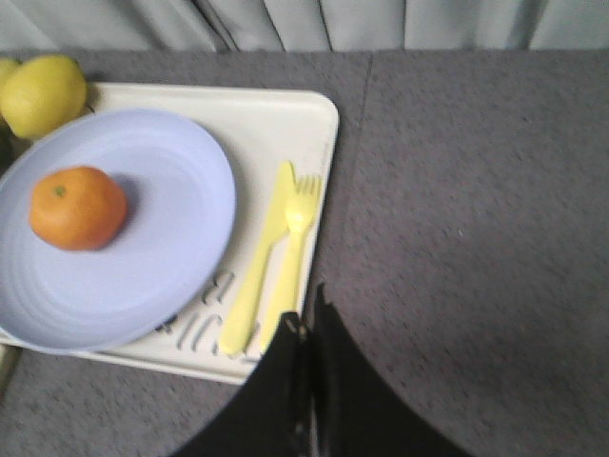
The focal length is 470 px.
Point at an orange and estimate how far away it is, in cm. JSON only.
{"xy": [79, 205], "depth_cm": 35.7}
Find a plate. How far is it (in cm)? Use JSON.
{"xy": [86, 300], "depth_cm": 38.9}
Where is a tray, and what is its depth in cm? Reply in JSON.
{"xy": [263, 128], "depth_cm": 43.2}
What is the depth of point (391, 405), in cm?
7.3
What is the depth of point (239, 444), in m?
0.064
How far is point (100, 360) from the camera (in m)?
0.366
